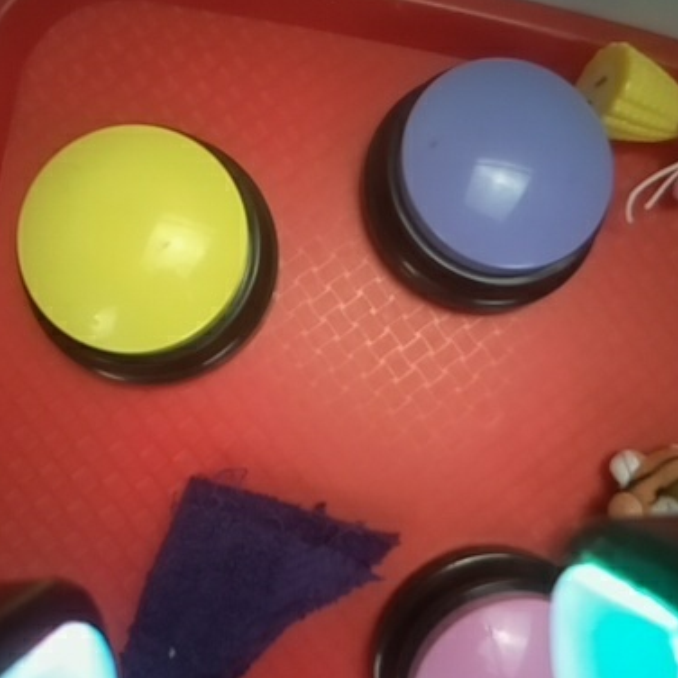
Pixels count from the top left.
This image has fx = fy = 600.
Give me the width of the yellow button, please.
~0.070 meters
